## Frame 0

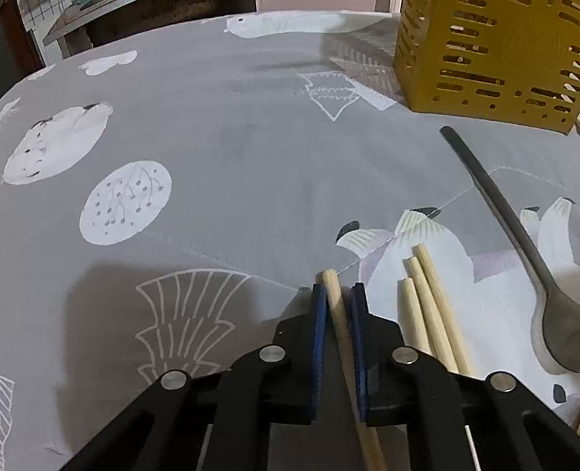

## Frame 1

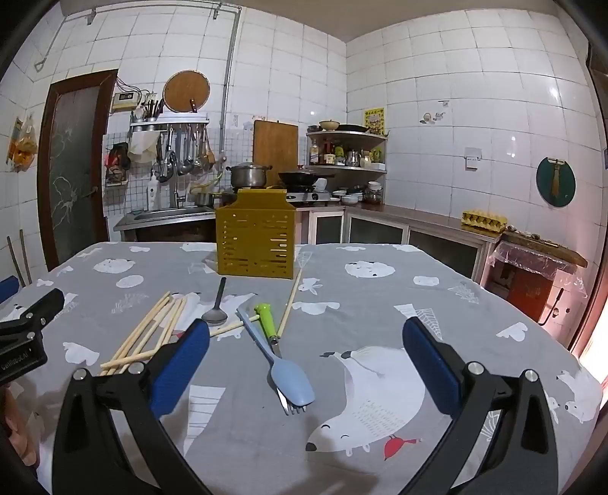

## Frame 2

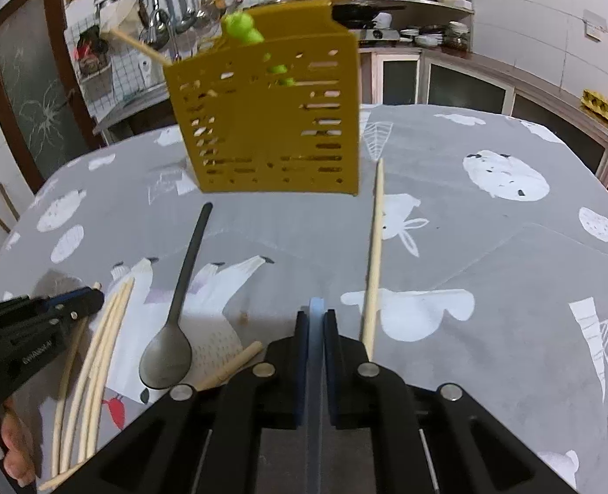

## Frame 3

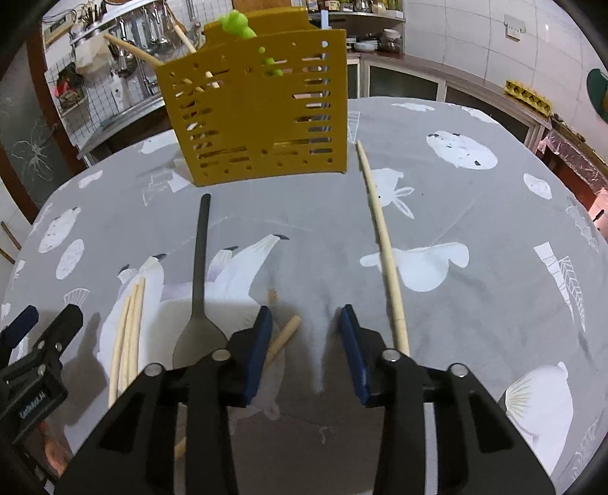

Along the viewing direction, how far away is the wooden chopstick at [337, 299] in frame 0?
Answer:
12.3 centimetres
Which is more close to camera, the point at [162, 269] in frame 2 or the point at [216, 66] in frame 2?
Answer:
the point at [216, 66] in frame 2
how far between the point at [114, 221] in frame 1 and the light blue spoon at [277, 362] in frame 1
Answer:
172.7 centimetres
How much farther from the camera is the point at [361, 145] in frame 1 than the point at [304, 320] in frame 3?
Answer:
191.4 centimetres
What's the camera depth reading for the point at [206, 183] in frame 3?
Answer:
21.1 centimetres
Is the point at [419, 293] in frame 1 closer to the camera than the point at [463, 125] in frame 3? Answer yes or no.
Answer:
no
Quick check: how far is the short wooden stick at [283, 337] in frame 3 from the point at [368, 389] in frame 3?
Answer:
6.2 centimetres
